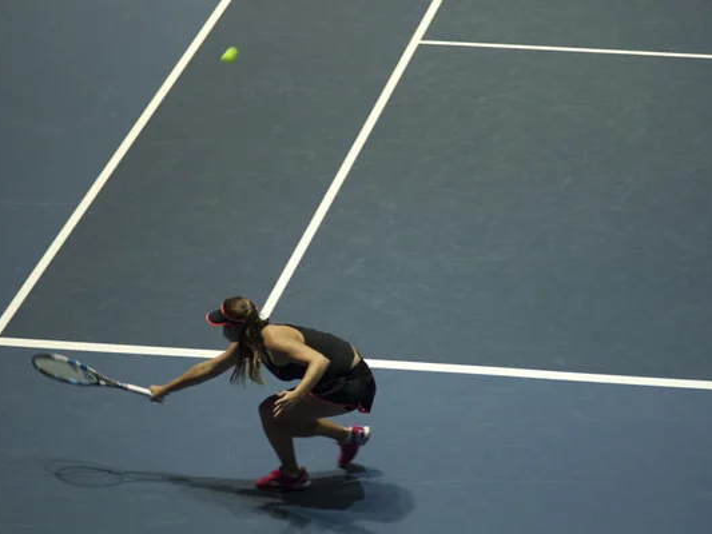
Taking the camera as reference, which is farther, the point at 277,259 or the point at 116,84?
the point at 116,84

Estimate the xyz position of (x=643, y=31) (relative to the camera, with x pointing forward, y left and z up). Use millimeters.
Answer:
(27036, -2521, 2070)

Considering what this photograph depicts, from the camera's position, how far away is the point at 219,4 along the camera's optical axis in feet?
92.7

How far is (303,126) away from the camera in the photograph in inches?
963

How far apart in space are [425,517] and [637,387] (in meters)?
2.51

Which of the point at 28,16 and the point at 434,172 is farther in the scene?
the point at 28,16

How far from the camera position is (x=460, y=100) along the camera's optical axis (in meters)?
25.1

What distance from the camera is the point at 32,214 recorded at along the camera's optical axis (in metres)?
22.5

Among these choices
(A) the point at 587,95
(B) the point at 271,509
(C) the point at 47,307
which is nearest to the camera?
(B) the point at 271,509

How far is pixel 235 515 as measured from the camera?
16909 mm

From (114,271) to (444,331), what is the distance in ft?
8.70

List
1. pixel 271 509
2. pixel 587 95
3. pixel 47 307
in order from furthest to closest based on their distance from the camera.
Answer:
pixel 587 95
pixel 47 307
pixel 271 509

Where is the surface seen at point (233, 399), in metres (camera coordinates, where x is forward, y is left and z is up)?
(18.78, 0.75, -0.81)

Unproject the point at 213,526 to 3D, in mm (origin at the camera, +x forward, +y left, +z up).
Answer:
(16738, 776, -1411)

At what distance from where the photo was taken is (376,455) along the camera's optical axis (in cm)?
1780

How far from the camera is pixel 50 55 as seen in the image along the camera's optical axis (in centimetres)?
2681

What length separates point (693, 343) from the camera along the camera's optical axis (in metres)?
19.6

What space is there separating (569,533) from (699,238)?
555cm

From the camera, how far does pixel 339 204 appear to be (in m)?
22.5

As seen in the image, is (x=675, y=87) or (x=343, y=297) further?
(x=675, y=87)

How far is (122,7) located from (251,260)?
7.54 metres

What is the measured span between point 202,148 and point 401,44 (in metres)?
3.24

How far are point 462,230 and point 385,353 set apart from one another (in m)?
2.67
